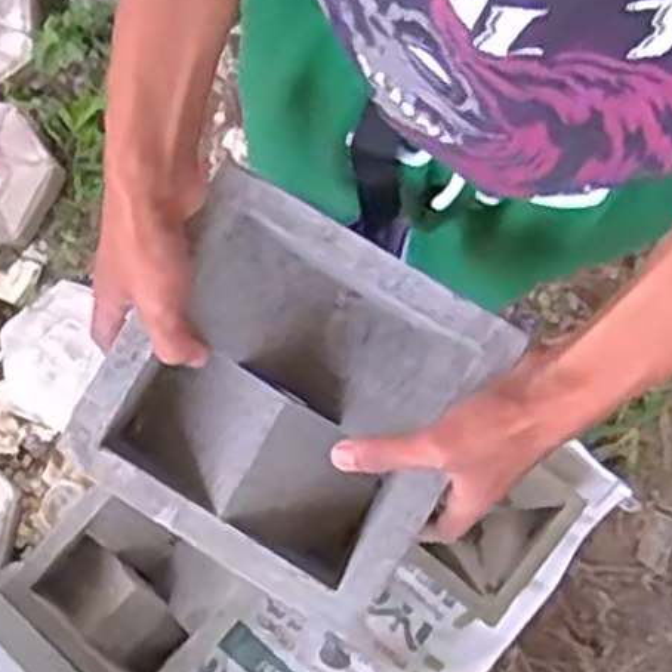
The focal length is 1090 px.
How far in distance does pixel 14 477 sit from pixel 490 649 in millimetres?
669

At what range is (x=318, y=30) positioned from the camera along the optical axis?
0.59 metres

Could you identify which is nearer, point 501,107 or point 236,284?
point 501,107

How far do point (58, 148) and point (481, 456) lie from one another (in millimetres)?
1084

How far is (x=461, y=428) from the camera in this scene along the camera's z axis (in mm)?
580

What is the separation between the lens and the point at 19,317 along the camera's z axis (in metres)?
1.48

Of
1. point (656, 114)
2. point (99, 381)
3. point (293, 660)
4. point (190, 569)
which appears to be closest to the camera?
point (656, 114)

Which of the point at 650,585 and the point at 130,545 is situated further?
the point at 650,585

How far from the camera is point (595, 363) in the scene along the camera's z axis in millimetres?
553

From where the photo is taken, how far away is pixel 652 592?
1.48 meters

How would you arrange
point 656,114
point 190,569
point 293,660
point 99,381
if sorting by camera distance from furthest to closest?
point 293,660 → point 190,569 → point 99,381 → point 656,114

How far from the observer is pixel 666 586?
4.848 ft

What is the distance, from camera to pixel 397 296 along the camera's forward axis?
60.9 cm

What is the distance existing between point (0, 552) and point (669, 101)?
1291mm

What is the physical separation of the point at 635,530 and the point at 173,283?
3.505 ft

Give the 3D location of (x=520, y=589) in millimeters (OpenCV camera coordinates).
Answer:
(225, 311, 1388)

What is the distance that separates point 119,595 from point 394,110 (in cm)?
80.6

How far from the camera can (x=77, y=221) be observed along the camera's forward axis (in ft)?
4.95

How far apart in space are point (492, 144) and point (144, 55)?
0.21 metres

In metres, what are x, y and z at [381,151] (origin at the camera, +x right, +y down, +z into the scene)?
(0.024, -0.099, 0.582)

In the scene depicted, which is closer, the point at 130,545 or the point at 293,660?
the point at 130,545

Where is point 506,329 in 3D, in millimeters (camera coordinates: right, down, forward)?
(93, -4, 608)

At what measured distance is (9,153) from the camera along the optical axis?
1.49m
